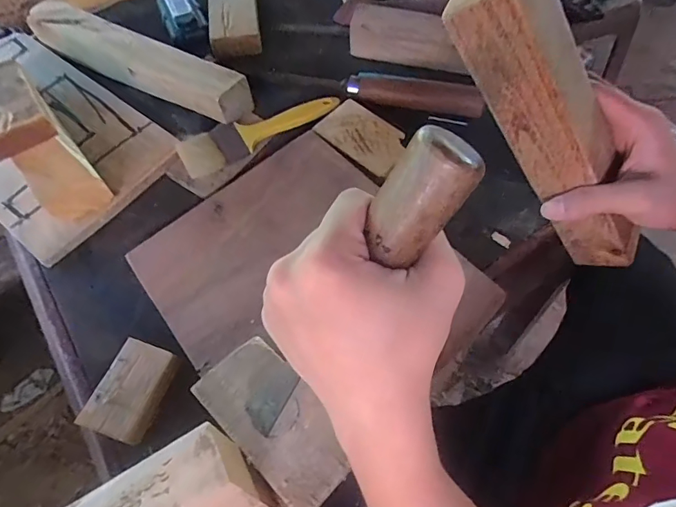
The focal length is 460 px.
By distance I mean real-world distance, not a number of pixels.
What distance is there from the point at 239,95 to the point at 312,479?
37.2 centimetres

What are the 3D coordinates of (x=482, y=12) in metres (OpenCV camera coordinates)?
(0.078, -0.130, 0.246)

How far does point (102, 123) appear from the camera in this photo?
19.87 inches

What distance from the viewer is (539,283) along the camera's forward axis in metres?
0.420

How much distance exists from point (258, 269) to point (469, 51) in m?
0.236

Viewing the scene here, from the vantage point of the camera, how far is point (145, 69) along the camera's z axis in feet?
1.627

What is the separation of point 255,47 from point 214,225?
0.805 feet

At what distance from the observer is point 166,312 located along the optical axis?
38.7cm

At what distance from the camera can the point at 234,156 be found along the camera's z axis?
47.2cm

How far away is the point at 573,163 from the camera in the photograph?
1.004 feet

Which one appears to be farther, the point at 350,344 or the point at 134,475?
the point at 134,475

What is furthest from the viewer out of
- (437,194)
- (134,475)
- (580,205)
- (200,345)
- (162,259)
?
(162,259)

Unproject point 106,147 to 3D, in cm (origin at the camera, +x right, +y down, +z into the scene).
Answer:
(-24.3, -11.1, 49.1)

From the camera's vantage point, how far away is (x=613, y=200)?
30.3cm

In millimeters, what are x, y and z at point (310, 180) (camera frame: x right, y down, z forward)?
(-26, -70, 443)

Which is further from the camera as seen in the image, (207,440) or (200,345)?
(200,345)

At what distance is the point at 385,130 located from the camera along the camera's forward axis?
1.560ft

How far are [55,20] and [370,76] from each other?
1.191 ft

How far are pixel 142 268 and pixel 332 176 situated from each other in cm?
18.9

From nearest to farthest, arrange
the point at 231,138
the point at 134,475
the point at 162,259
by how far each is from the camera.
the point at 134,475, the point at 162,259, the point at 231,138

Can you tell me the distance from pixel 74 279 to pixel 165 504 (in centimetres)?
26.9

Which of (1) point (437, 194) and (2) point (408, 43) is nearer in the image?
(1) point (437, 194)

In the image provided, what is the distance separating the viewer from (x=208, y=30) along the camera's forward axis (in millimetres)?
559
